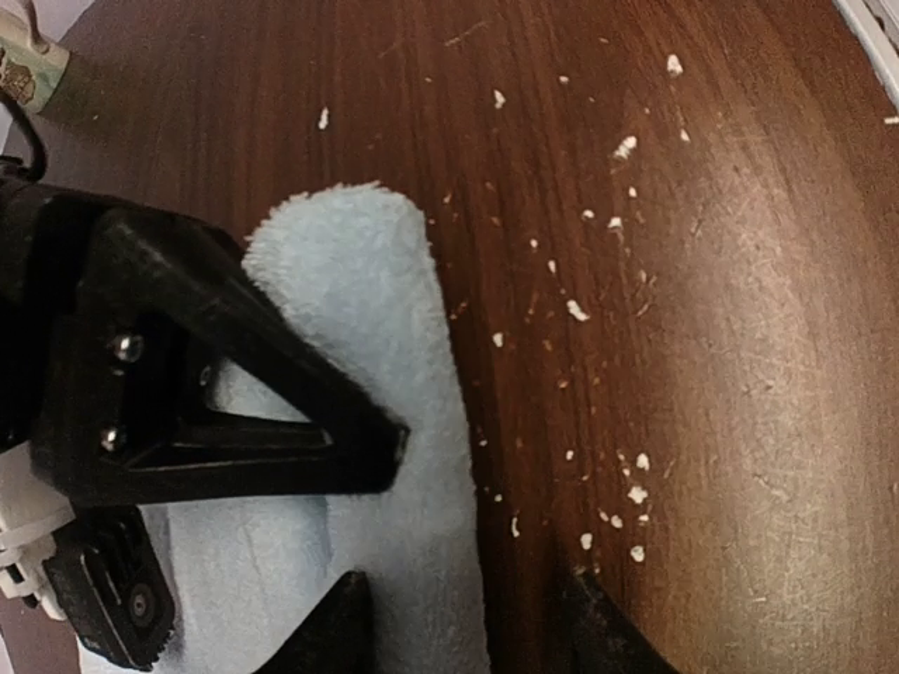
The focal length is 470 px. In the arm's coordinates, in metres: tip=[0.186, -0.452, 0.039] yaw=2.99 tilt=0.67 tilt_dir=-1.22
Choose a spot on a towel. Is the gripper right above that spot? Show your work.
Towel: at (339, 256)
Going straight down, the gripper lands at: (496, 568)
Offset right in the picture ≈ -0.026 m
Offset up in the picture ≈ 0.075 m
Picture right, in the arm's axes = (cos(yaw), sin(yaw)) = (cos(2.99), sin(2.99)) = (-0.989, 0.151)
Picture up, in the arm's axes = (-sin(yaw), cos(yaw)) = (-0.151, -0.989)
Move = offset right · picture right + offset up · picture up = -0.026 · (-0.989, 0.151) + 0.075 · (-0.151, -0.989) = (0.014, -0.078) m
Target = tip + move = (0.186, -0.452) + (0.014, -0.078) = (0.200, -0.530) m
Length of the move = √(0.014² + (-0.078)²) = 0.079 m
Lined up (within 0.02 m)? 0.079 ≥ 0.02, so no
